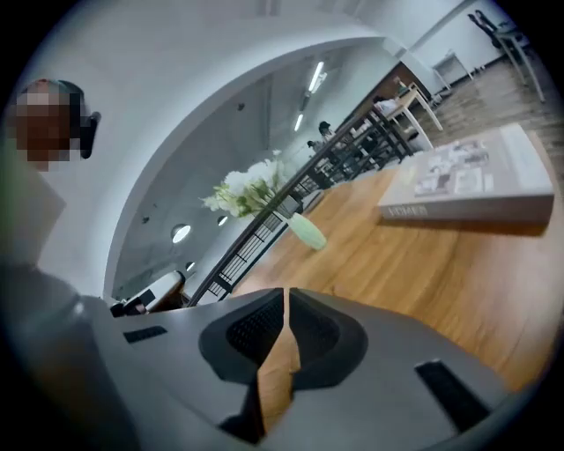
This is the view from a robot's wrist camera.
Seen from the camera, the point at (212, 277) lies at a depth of 1120 millimeters.
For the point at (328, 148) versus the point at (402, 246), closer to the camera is the point at (402, 246).
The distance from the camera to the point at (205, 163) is 3146 millimeters.
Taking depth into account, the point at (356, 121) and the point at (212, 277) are 2095 millimeters apart.
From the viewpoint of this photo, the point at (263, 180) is 265 millimeters away.
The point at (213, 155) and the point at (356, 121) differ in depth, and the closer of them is the point at (356, 121).
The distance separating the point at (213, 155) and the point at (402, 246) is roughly 4162 millimeters.
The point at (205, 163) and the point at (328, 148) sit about 3432 millimeters from each other.
